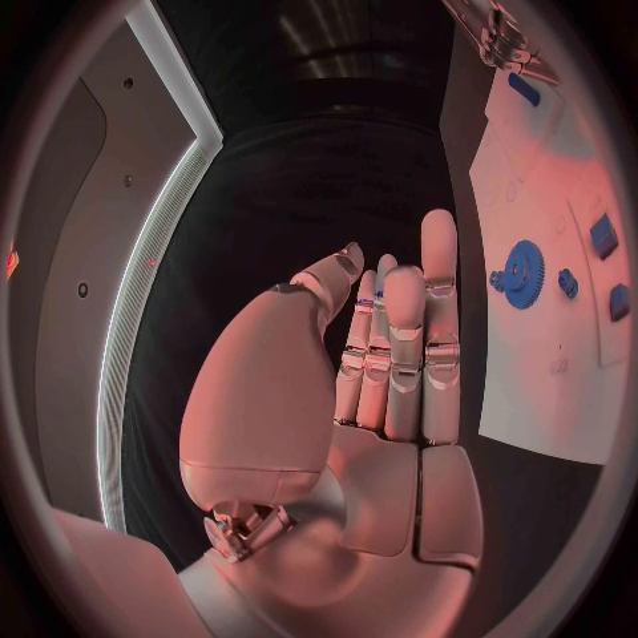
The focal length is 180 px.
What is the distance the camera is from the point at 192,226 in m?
0.970

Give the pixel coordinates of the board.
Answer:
(532, 360)

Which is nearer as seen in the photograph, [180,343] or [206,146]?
[180,343]

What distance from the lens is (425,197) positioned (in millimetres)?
639

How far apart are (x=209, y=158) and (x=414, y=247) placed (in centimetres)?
167.5

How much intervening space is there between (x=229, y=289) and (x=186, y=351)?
344mm

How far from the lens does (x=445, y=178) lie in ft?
2.086

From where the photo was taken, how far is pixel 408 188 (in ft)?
2.185

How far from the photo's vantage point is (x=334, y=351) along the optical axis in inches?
22.28

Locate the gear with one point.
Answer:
[521, 273]

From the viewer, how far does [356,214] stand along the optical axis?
0.690m

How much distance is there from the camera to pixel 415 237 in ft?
2.021

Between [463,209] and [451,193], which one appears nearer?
[463,209]

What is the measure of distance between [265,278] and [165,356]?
706 mm

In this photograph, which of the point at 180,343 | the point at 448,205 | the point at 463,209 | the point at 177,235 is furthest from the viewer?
the point at 177,235

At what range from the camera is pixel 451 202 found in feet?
1.992

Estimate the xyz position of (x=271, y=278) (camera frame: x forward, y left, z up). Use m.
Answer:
(0.714, 0.201, 0.138)

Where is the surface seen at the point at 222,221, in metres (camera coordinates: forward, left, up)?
(0.885, 0.561, 0.453)

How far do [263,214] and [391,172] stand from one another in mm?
632
